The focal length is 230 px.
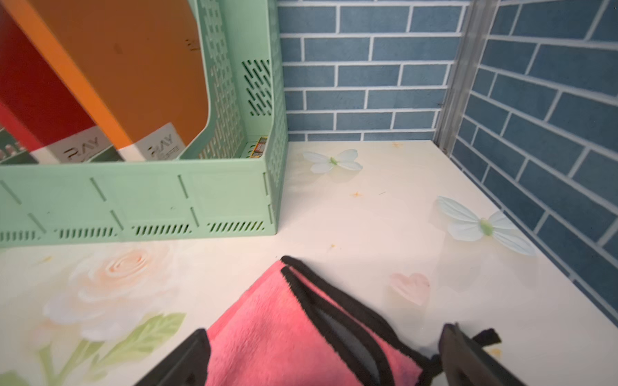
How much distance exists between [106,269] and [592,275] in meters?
0.516

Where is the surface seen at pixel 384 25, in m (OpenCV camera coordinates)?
(0.132, -0.270, 0.407)

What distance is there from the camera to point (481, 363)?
6.7cm

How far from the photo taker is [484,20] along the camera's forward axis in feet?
1.252

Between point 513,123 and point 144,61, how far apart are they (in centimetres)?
49.0

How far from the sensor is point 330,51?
427mm

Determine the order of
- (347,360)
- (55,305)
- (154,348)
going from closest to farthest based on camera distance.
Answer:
(347,360) < (154,348) < (55,305)

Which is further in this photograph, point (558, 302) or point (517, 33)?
point (517, 33)

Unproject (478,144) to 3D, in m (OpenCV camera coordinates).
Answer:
(0.308, -0.083, 0.414)

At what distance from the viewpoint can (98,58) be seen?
8.33 inches

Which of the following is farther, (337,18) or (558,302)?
(337,18)

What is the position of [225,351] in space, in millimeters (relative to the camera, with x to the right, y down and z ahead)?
(-53, 94, 146)

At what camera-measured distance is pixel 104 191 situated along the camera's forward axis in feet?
0.782

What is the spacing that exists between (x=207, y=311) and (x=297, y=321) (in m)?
0.085

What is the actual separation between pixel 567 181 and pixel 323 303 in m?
0.323

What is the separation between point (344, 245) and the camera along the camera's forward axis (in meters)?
0.254

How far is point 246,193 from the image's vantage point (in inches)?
9.55

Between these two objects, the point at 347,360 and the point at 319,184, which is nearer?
the point at 347,360

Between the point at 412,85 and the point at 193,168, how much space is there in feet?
1.394

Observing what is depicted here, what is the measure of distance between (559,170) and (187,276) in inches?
17.37

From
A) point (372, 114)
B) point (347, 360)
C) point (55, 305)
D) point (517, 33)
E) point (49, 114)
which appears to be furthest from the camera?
point (372, 114)

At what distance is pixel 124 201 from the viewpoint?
24.5 centimetres

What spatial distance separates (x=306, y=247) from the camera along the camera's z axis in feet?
0.831
